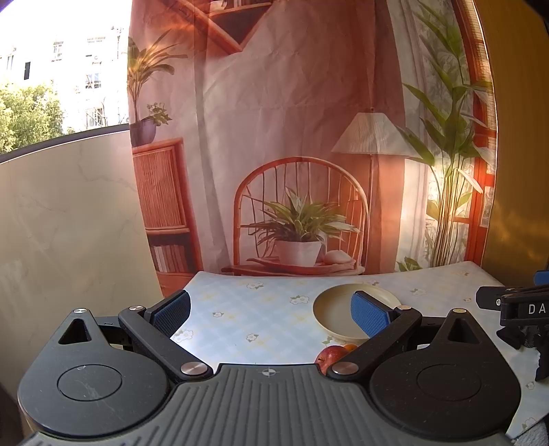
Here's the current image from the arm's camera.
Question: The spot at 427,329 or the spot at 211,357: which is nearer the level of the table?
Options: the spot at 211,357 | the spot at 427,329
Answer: the spot at 211,357

